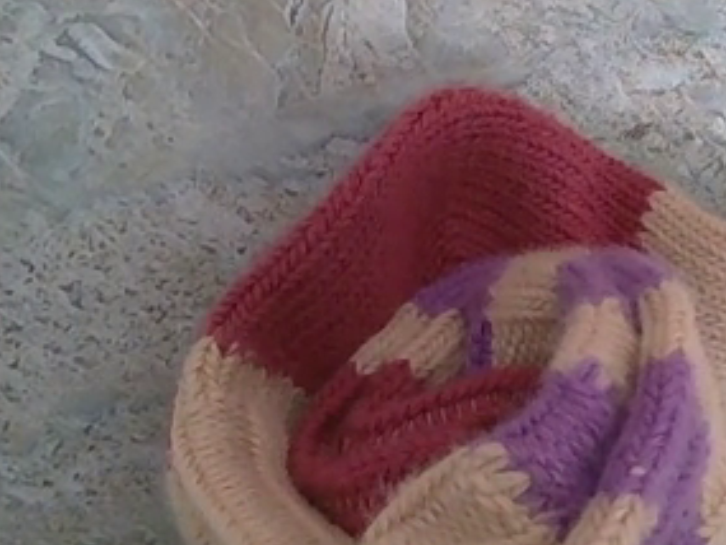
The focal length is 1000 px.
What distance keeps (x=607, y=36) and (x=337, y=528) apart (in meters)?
0.072

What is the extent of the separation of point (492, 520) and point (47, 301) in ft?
0.172

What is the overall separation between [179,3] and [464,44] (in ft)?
0.107

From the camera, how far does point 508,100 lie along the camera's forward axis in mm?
106

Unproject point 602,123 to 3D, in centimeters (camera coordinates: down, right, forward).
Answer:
(-1.9, 3.0, 12.4)

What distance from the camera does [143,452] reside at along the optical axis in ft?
0.348

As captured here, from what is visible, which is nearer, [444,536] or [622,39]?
[444,536]

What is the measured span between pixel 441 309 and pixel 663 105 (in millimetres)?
49

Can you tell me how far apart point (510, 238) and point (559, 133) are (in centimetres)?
1.3

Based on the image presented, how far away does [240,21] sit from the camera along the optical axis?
0.354ft

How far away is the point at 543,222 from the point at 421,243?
0.043 ft

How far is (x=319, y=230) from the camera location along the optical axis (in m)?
0.098

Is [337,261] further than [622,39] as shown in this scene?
No

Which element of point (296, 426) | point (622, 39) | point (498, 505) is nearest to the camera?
point (498, 505)

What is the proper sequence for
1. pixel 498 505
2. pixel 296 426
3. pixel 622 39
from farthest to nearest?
pixel 622 39, pixel 296 426, pixel 498 505

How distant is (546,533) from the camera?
73 mm

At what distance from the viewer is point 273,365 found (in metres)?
0.098

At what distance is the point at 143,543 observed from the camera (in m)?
0.106

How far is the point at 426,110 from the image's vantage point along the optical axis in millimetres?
104

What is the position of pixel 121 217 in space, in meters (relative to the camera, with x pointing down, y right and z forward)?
(-0.005, -0.024, 0.105)

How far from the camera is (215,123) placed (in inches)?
4.23

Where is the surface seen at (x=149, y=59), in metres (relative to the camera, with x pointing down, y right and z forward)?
(-0.022, -0.022, 0.105)

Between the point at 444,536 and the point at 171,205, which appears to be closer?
the point at 444,536
